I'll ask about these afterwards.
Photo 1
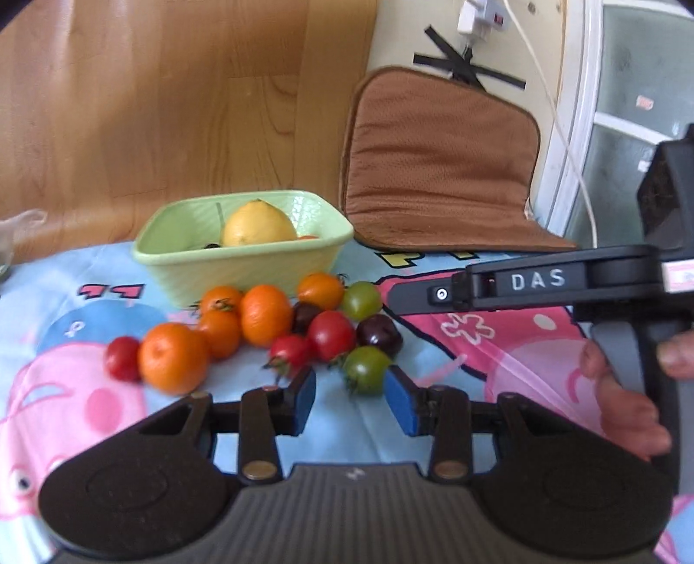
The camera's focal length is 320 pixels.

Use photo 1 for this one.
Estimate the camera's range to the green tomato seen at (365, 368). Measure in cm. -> about 16.9 cm
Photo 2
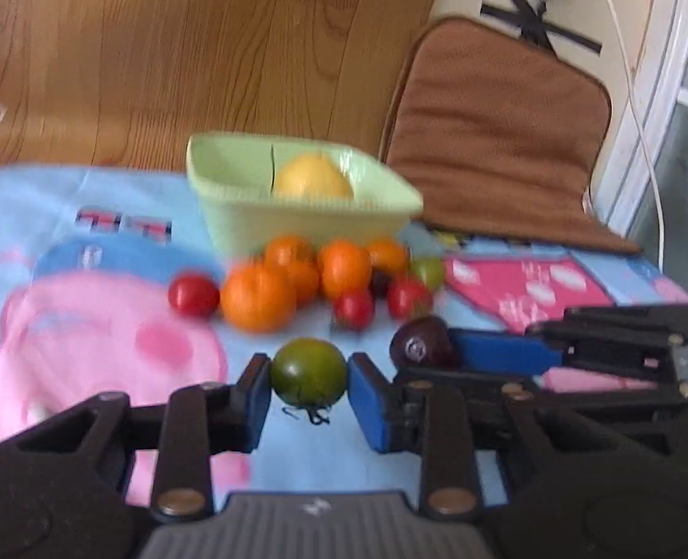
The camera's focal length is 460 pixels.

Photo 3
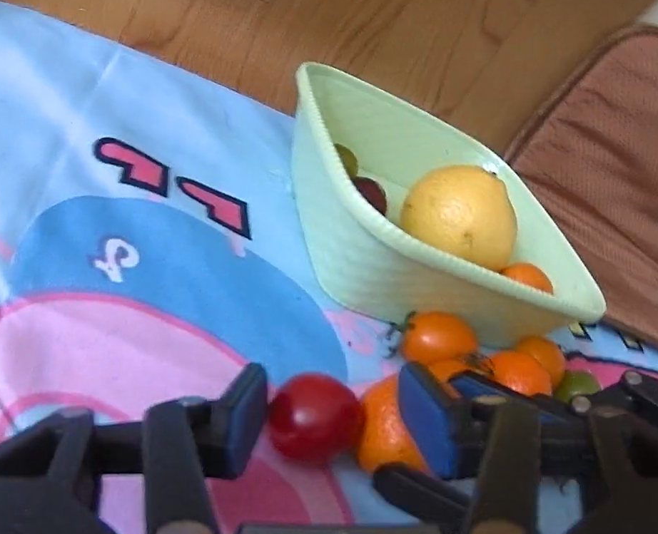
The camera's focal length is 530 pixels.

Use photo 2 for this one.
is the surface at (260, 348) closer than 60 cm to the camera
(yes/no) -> yes
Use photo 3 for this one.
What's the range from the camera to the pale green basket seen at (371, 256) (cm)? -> about 20.4 cm
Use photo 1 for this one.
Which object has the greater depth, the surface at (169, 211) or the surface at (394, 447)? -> the surface at (169, 211)
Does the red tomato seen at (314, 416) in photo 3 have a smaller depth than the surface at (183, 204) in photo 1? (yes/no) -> yes
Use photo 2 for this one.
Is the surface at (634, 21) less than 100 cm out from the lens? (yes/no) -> yes
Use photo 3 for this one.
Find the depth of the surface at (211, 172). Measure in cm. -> about 25.3 cm
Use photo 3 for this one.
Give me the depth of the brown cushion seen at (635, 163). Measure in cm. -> about 46.1 cm
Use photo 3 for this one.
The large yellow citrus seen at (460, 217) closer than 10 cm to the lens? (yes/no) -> no
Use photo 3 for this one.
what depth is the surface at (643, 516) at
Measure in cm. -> about 5.7 cm
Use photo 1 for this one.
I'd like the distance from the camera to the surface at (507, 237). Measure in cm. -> about 40.2 cm
